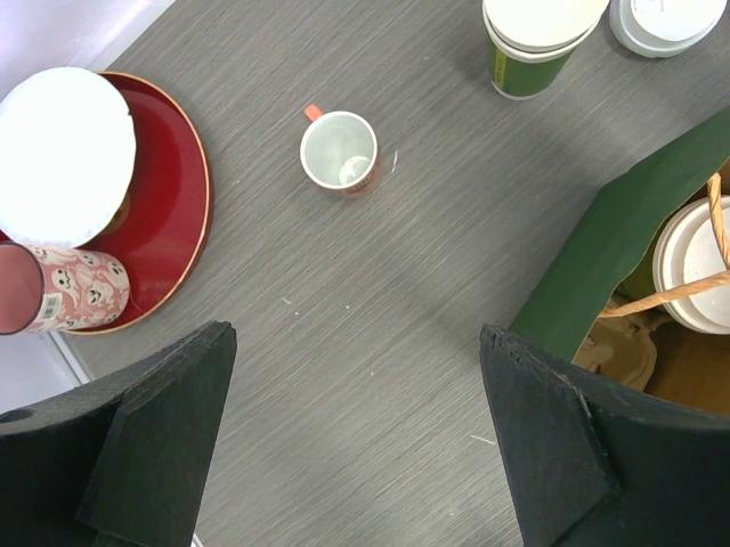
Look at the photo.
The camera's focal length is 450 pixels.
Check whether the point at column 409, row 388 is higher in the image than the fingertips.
No
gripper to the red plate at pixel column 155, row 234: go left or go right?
Left
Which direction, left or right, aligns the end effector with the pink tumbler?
Left
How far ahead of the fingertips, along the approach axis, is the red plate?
28.6 cm
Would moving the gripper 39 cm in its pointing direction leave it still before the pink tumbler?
No
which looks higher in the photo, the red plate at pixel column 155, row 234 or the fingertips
The red plate at pixel column 155, row 234
